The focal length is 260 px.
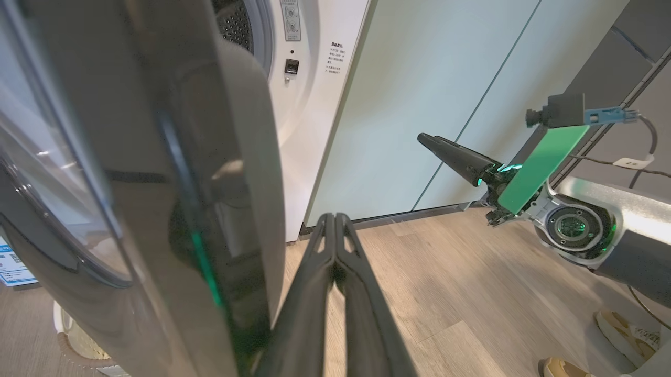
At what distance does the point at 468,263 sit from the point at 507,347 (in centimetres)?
28.3

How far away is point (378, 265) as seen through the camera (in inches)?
31.76

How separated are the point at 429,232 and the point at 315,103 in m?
0.76

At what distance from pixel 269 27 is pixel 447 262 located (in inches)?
34.75

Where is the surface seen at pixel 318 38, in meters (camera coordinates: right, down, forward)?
(-0.022, -0.215, 0.378)

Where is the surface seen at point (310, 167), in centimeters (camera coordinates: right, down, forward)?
(-4.8, -3.2, 51.3)

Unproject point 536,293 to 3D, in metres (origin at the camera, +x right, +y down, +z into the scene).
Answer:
(0.722, 0.393, 0.897)

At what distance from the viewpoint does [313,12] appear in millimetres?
352

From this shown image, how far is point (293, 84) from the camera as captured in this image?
408mm

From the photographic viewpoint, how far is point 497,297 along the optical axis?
0.83 m

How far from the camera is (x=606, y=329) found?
34.18 inches

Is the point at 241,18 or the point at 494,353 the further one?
the point at 494,353

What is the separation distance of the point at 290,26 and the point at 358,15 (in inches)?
3.84

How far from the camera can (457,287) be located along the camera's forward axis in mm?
820

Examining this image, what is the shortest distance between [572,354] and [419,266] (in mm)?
522

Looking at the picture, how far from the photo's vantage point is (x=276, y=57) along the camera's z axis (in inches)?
14.70

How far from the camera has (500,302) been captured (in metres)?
0.82

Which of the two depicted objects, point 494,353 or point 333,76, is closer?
point 333,76

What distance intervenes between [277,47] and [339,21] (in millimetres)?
96

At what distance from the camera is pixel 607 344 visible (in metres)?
0.82

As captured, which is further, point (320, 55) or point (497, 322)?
point (497, 322)
